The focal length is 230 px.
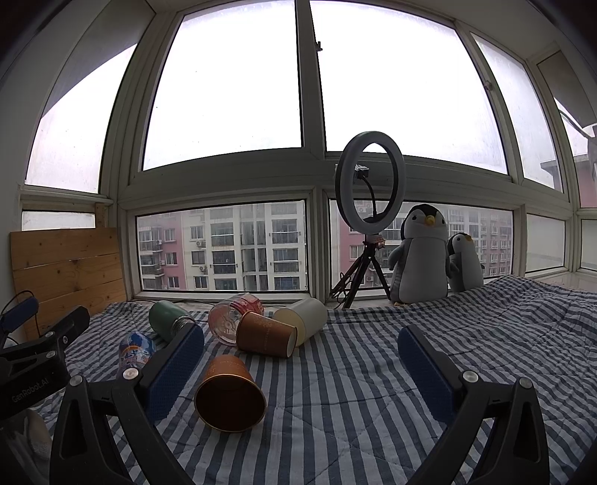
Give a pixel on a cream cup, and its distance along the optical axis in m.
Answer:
(304,323), 0.377 m

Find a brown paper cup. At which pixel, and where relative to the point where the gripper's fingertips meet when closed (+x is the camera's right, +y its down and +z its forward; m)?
(267,338), offset (-0.050, 0.089, 0.212)

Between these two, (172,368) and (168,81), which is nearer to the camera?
(172,368)

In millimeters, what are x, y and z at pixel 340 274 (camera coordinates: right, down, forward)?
(130, 53, 711)

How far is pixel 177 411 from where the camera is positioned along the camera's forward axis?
202 mm

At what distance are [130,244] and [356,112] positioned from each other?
3.058 ft

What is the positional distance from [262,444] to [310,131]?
722 millimetres

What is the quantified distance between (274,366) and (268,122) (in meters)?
0.678

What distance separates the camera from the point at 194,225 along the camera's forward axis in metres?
0.710

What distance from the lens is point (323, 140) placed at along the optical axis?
62.3 cm

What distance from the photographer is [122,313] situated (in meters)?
0.496

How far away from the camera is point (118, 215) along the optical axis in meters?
0.644

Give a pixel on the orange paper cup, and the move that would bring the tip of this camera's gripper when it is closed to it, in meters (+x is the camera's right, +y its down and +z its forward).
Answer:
(230,396), offset (-0.081, 0.124, 0.094)

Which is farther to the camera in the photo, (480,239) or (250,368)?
(480,239)

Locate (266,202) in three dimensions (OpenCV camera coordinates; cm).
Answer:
(-10.1, -17.1, 69.1)

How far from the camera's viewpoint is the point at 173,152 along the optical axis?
2.137ft

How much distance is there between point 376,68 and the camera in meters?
0.623

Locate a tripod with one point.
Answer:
[369,209]

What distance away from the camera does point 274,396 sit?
250 mm

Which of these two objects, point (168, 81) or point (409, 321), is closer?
point (409, 321)

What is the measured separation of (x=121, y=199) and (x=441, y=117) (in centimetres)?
124.8
